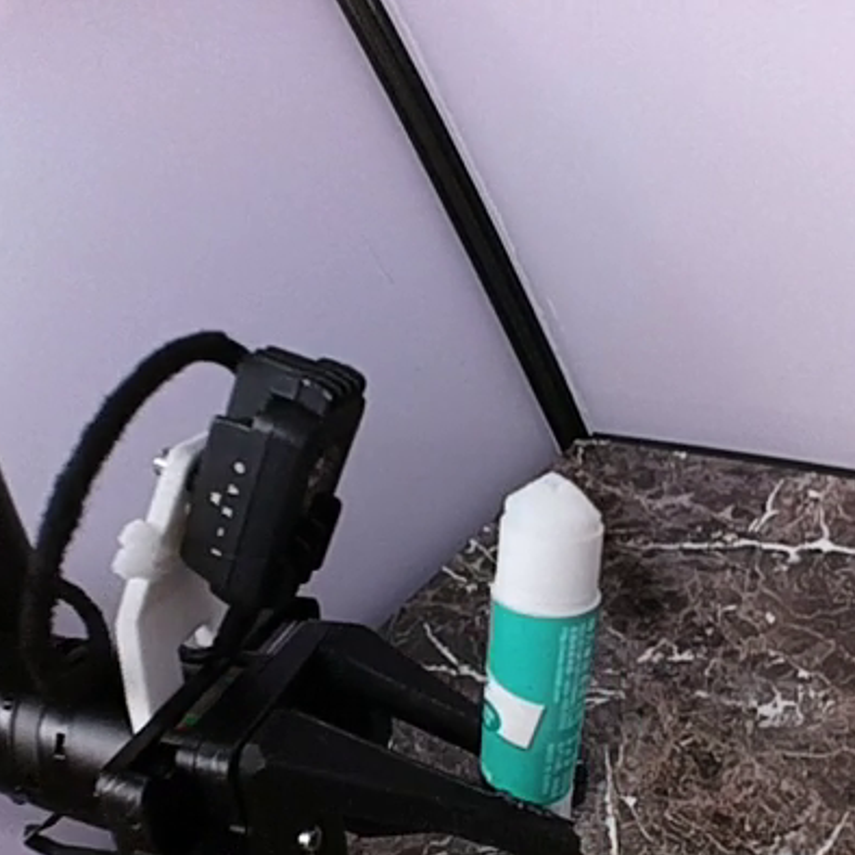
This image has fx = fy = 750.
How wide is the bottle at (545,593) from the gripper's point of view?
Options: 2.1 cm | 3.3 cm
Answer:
2.1 cm
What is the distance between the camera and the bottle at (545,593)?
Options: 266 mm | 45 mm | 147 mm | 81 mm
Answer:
147 mm
